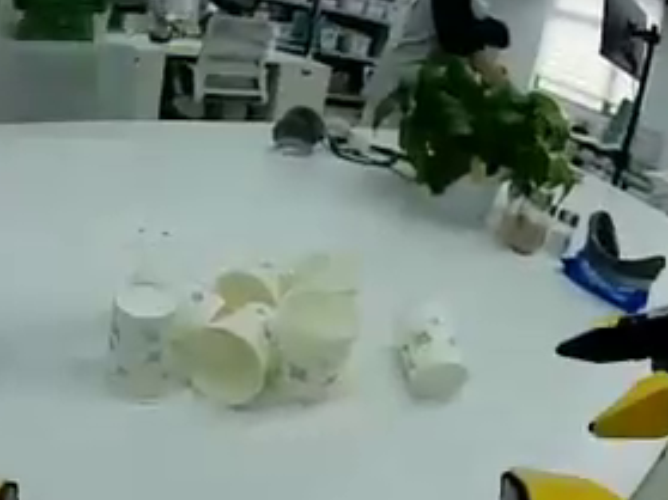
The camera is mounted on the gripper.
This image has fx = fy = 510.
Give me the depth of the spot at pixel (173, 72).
Looks like 2822 mm.

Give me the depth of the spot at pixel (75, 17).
Looks like 1863 mm.

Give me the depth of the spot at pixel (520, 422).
Looks like 481 mm.

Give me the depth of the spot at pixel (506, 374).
Looks like 551 mm.

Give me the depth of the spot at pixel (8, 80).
Looks like 917 mm.

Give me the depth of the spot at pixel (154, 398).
Looks like 390 mm.

